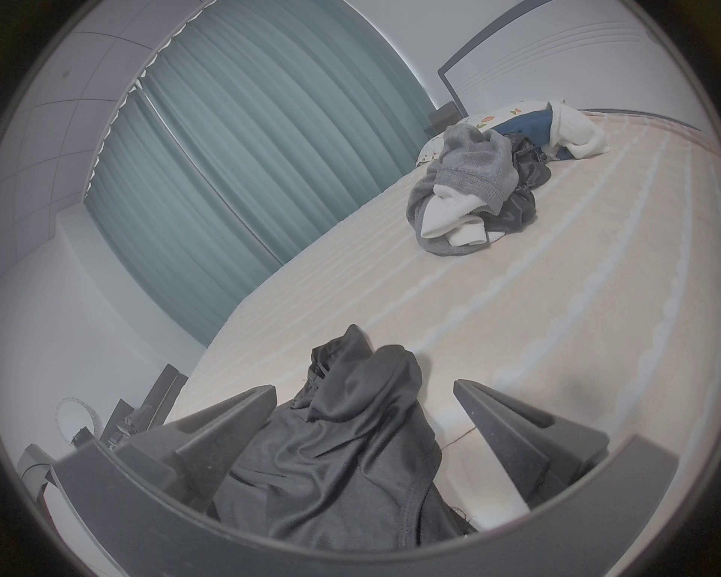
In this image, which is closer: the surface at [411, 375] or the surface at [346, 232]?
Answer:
surface at [411, 375]
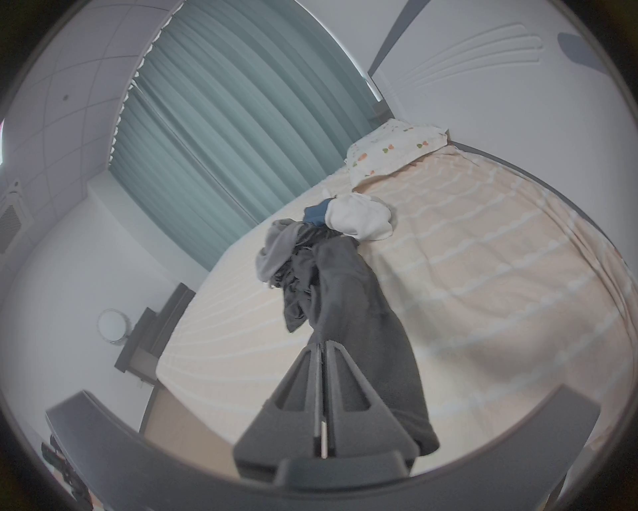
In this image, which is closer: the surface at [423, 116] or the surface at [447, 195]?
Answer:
surface at [447, 195]
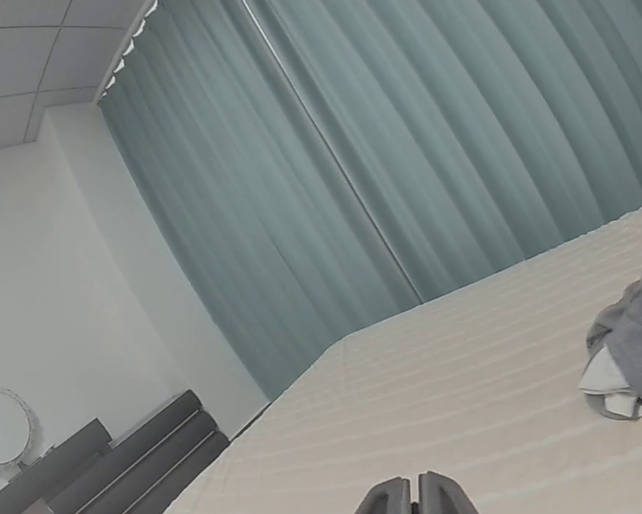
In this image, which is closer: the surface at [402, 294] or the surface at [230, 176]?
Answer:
surface at [402, 294]
